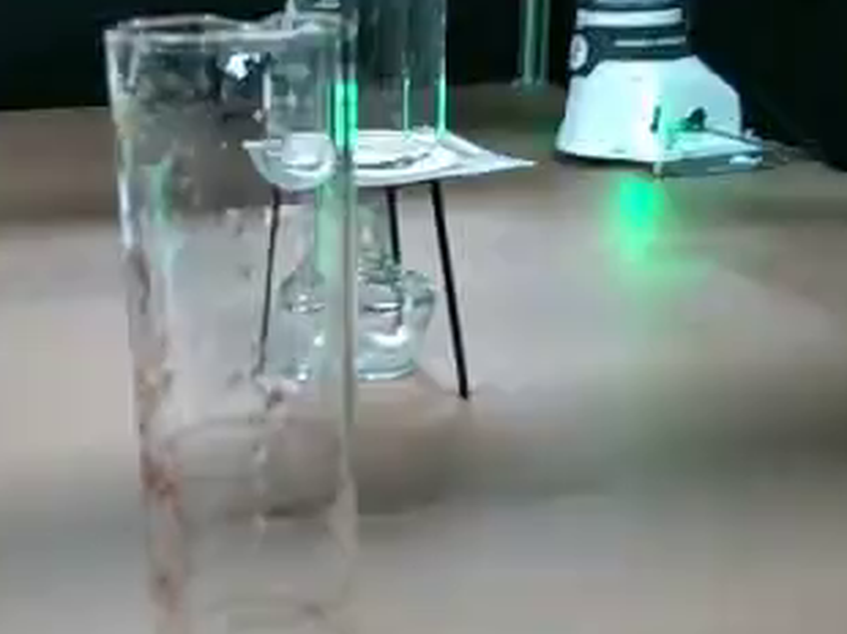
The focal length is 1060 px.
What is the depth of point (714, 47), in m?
1.310
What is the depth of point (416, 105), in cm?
59.8
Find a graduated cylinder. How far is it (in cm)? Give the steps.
Position in the image: (239, 479)
Endpoints: (144, 501), (357, 487)
Span in the image = √((357 - 144)² + (501 - 487)²) = 213 px
Actual span ≈ 2.8 cm
Distance = focal length · actual span / span in the image = 1060 · 2.8 / 213 = 13.9 cm
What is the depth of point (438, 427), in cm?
56.4
